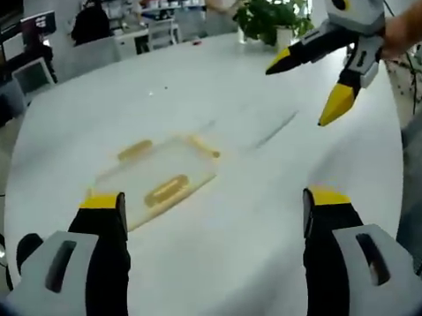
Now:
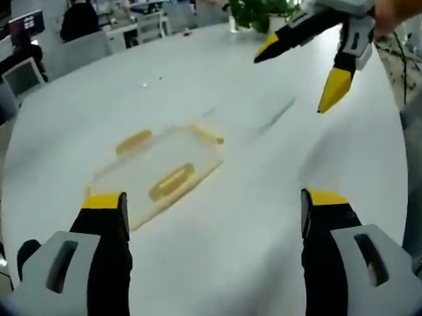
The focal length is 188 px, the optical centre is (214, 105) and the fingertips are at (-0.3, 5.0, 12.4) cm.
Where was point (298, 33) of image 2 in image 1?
[310, 49]
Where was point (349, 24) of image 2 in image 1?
[358, 42]
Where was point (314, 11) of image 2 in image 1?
[327, 30]
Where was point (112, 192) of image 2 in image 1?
[110, 193]
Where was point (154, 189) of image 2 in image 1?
[149, 196]
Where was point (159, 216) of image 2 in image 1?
[154, 220]
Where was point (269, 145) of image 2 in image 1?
[266, 158]
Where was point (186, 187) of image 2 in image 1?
[181, 195]
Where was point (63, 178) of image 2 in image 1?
[66, 179]
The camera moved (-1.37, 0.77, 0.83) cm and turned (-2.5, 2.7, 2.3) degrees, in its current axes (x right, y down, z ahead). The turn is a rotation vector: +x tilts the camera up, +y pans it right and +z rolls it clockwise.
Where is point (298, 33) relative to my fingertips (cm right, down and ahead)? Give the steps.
In image 1: (310, 49)
Lens distortion: too large to triangulate
Depth by eye ≈ 22.1 cm
Right of the camera ≈ 11.3 cm
Down from the camera ≈ -9.7 cm
Offset = (right, down, depth) − fingertips = (11.3, -9.7, 22.1) − (-0.3, 5.0, 12.4) = (11.6, -14.7, 9.7) cm
Would the fingertips close on that exact spot? no
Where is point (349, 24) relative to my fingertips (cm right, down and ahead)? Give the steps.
In image 1: (358, 42)
Lens distortion: too large to triangulate
Depth by eye ≈ 16.5 cm
Right of the camera ≈ 16.0 cm
Down from the camera ≈ -9.7 cm
Offset = (right, down, depth) − fingertips = (16.0, -9.7, 16.5) − (-0.3, 5.0, 12.4) = (16.3, -14.7, 4.1) cm
Would the fingertips close on that exact spot? no
